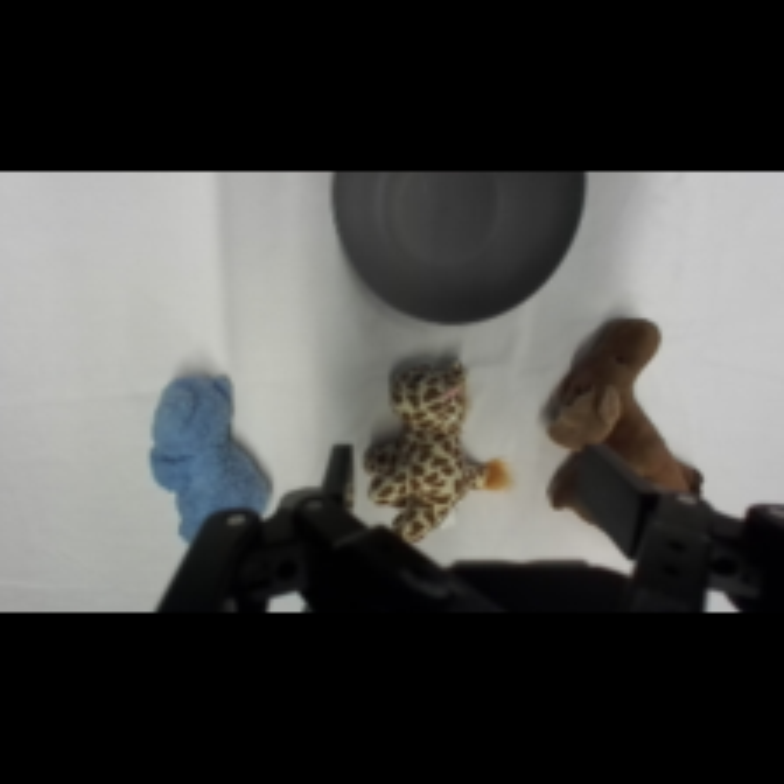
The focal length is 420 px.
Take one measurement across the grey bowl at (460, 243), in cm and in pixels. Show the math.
Actual size ≈ 16.5 cm
Edge pixels: (344, 248), (568, 248)
Size in pixels = 568 - 344 = 224 px
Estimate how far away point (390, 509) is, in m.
0.395
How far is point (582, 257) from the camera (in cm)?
36.5
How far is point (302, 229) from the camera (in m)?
0.355
